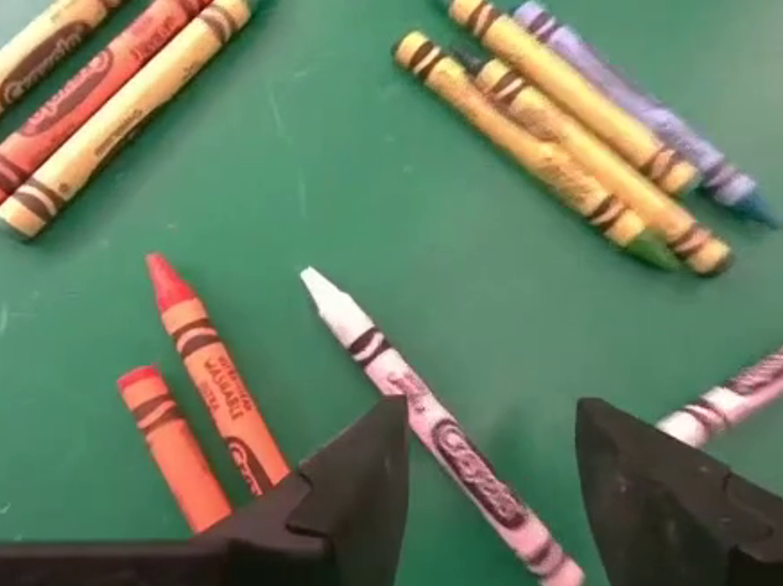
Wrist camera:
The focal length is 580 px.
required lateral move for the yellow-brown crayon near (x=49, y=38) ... Left.
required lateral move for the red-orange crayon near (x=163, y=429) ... Left.
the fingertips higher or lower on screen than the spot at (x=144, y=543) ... Higher.
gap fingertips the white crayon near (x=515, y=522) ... 3.1 centimeters.
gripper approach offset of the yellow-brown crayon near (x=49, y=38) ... 5.6 centimeters.
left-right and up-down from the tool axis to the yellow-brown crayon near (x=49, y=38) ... 10.5 centimeters to the left and 7.2 centimeters up.
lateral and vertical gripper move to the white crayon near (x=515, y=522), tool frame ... 0.6 centimeters to the right and 2.9 centimeters down.
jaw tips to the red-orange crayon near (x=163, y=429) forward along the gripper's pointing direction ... 0.9 centimeters.
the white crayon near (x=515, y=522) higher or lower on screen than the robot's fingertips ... Lower.
